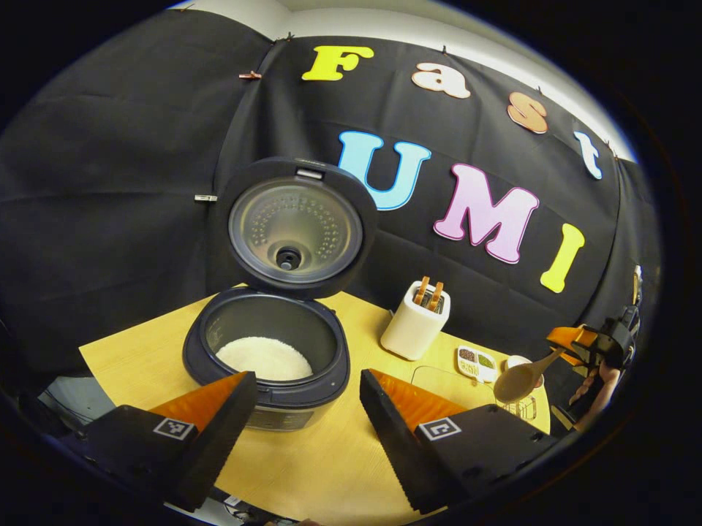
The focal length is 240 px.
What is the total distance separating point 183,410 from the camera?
0.07m

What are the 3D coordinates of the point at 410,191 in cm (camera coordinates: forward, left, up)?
(77.0, -21.7, 28.3)

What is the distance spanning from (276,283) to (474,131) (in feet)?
2.90

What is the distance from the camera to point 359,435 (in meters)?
0.30

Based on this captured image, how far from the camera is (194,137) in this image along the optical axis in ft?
2.09

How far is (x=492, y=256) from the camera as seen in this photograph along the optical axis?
2.440 feet

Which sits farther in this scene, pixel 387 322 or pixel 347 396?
pixel 387 322

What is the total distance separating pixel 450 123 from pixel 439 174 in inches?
9.95

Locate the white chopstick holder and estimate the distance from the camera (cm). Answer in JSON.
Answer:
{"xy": [414, 326], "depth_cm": 53.1}

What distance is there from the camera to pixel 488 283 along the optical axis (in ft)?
2.52

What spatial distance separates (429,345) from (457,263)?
381 millimetres

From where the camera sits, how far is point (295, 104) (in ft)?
2.54

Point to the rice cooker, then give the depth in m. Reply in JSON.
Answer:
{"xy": [269, 365], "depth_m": 0.343}

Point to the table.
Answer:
(309,467)

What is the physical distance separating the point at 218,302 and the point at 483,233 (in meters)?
0.83

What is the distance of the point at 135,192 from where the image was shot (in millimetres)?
501

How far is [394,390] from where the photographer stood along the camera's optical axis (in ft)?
0.37

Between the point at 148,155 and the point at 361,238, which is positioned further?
the point at 148,155

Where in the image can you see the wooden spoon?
(520,380)

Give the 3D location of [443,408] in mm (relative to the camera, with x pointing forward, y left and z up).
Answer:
(86, -49, -78)

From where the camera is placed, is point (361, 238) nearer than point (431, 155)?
Yes
